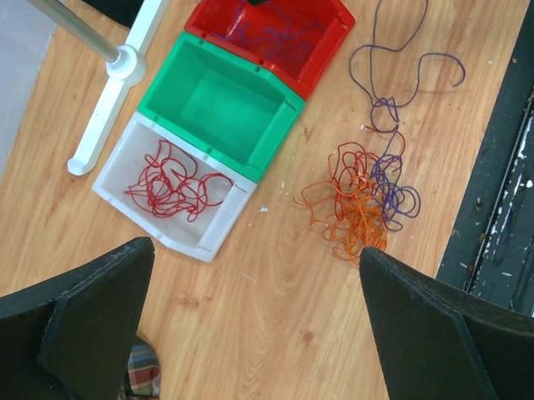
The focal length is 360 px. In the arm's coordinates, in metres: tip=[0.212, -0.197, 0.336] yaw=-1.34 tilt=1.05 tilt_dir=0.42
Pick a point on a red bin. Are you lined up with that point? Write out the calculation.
Red bin: at (285, 33)
Spot straight below the gripper: (337, 255)
Error right in the image ≈ -0.064 m
Error up in the image ≈ 0.307 m
Image right, in the arm's axes = (cos(yaw), sin(yaw)) = (cos(-1.34), sin(-1.34)) = (0.229, -0.973)
Image up, in the arm's axes = (-sin(yaw), cos(yaw)) = (0.973, 0.229)
Move = error right × image right + error up × image up = -0.064 × (0.229, -0.973) + 0.307 × (0.973, 0.229) = (0.284, 0.133) m
Target = tip + move = (0.212, -0.197) + (0.284, 0.133) = (0.496, -0.064) m
Length of the move = √(0.284² + 0.133²) = 0.314 m
Lined up (within 0.02 m)? 0.314 ≥ 0.02, so no
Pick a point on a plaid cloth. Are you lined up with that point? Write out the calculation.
Plaid cloth: at (143, 378)
Spot straight below the gripper: (337, 255)
Error right in the image ≈ -0.254 m
Error up in the image ≈ -0.167 m
Image right, in the arm's axes = (cos(yaw), sin(yaw)) = (cos(-1.34), sin(-1.34)) = (0.229, -0.973)
Image up, in the arm's axes = (-sin(yaw), cos(yaw)) = (0.973, 0.229)
Move = error right × image right + error up × image up = -0.254 × (0.229, -0.973) + (-0.167) × (0.973, 0.229) = (-0.221, 0.209) m
Target = tip + move = (0.212, -0.197) + (-0.221, 0.209) = (-0.009, 0.012) m
Length of the move = √((-0.221)² + 0.209²) = 0.304 m
Lined up (within 0.02 m)? 0.304 ≥ 0.02, so no
